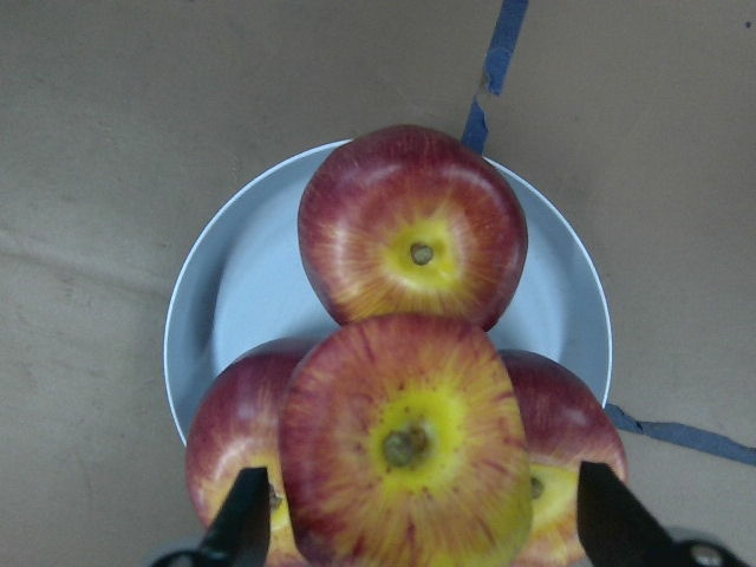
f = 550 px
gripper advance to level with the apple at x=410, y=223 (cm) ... 1.1
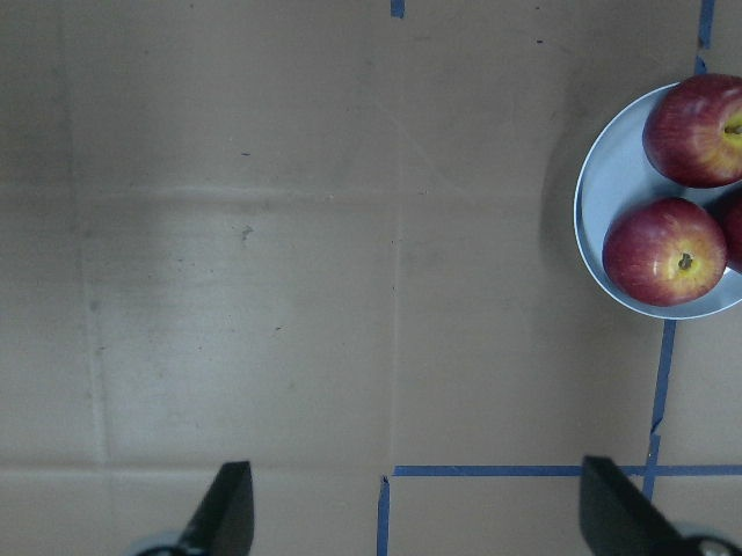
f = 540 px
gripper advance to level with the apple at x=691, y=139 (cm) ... 21.0
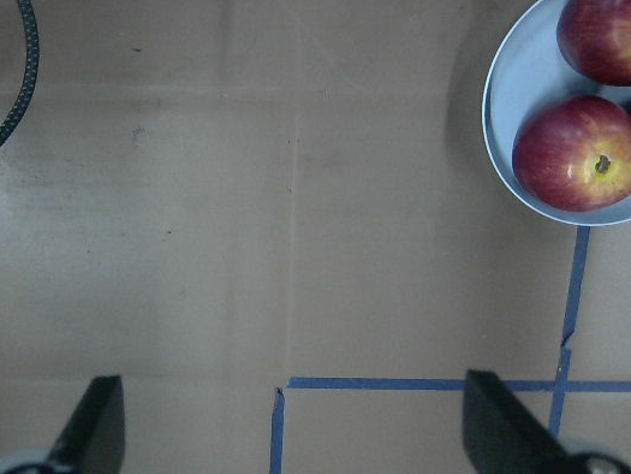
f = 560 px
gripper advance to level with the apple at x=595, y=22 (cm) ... 20.4
